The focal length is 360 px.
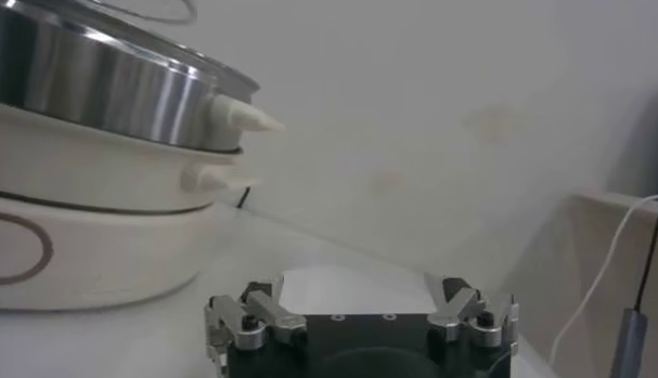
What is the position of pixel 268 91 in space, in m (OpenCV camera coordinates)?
(-0.119, -0.192, 0.713)

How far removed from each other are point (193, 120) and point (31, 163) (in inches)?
4.24

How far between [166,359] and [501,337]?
0.794 ft

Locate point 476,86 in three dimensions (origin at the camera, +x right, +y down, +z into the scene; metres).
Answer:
(0.280, -0.195, 0.674)

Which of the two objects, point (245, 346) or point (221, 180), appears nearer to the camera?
point (245, 346)

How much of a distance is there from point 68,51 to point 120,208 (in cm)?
11.1

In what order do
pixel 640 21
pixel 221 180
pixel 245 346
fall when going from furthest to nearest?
pixel 640 21, pixel 221 180, pixel 245 346

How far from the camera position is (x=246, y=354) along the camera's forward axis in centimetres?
14.1

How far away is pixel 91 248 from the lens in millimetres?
268

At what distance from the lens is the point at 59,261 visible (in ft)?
0.851

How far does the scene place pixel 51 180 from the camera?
0.245m

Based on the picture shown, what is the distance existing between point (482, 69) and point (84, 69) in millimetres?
643

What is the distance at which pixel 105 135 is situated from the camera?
246mm

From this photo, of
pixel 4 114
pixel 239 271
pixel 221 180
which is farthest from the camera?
pixel 239 271

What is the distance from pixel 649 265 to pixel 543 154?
0.277m

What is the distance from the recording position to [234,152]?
353mm

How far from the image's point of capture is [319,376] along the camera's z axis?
0.126m

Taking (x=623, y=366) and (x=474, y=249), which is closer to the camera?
(x=623, y=366)

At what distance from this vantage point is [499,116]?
677 millimetres

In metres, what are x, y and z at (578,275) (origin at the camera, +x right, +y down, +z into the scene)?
(0.488, 0.169, 0.675)

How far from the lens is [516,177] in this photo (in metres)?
0.688

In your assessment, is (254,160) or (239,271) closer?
(239,271)

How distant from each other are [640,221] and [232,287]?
573 mm
